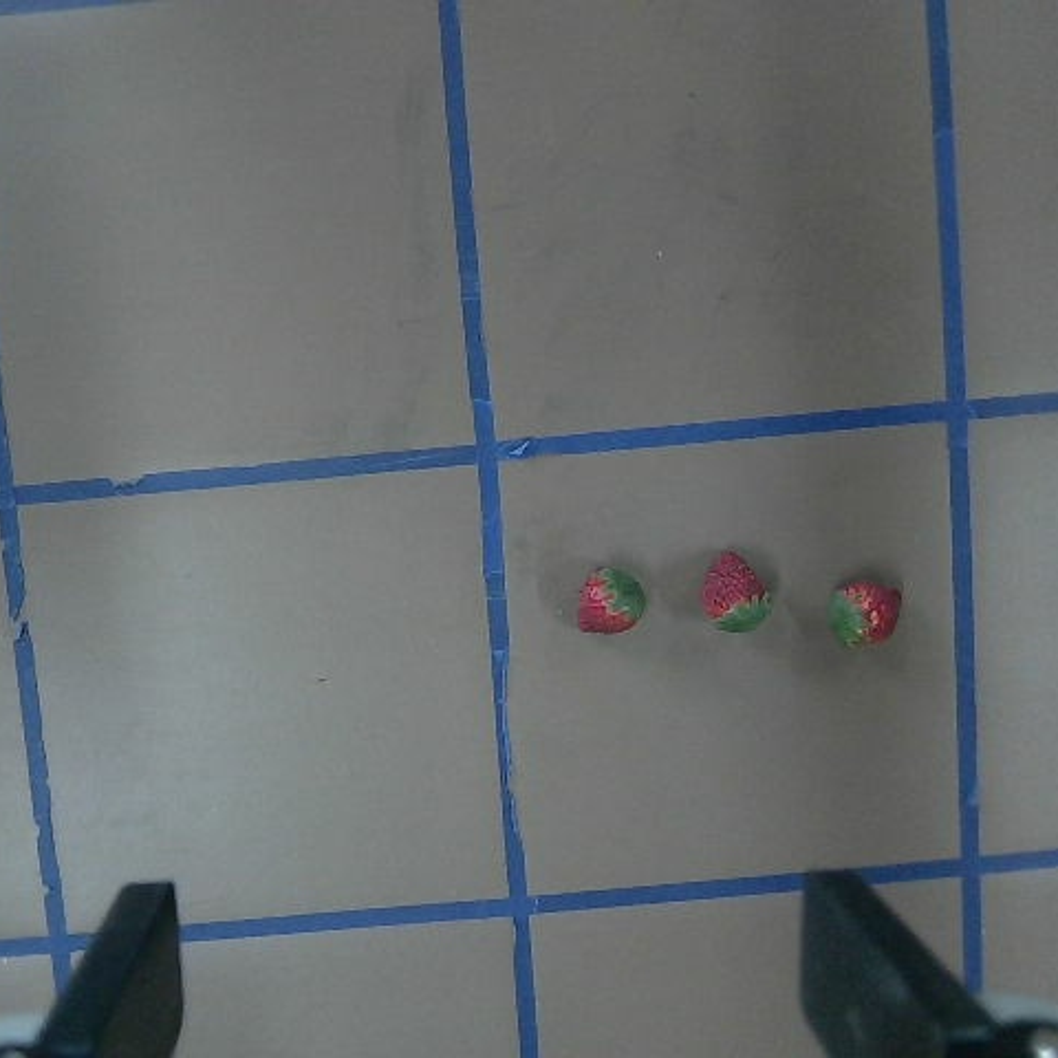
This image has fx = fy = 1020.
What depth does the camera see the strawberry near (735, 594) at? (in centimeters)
49.2 cm
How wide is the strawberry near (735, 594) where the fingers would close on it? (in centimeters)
3.4 cm
